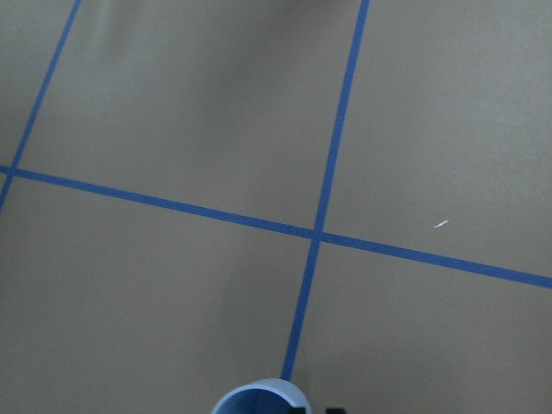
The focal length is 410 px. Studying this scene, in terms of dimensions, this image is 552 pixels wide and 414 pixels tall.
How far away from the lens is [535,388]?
36.6cm

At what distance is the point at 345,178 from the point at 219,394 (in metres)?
0.257

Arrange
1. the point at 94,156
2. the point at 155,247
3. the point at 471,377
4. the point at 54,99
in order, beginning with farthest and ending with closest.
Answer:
the point at 54,99, the point at 94,156, the point at 155,247, the point at 471,377

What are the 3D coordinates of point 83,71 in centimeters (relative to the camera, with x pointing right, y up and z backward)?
(-25.4, 17.9, -55.0)

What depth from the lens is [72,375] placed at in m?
0.449

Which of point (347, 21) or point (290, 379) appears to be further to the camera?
point (347, 21)

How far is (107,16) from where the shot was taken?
22.26 inches

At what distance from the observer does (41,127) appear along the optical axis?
540 millimetres

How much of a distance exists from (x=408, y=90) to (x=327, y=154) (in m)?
0.114

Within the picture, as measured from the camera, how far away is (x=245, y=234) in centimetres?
45.2

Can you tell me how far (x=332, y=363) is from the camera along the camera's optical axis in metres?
0.403

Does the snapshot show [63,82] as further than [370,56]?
Yes

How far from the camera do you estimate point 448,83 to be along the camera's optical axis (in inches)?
17.75

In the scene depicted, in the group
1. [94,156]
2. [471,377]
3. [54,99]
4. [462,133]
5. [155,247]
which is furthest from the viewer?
[54,99]

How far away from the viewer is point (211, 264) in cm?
45.1

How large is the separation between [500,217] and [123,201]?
411 millimetres

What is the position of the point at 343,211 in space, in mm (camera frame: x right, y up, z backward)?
(72, -4, -438)

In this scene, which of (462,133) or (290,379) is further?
(462,133)

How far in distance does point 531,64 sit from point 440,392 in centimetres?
35.1

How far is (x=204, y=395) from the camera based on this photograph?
41.9 centimetres

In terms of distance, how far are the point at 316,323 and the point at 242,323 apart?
3.03 inches

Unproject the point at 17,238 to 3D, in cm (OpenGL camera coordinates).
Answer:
(-31.3, -3.9, -50.5)

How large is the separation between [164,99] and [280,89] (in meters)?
0.146
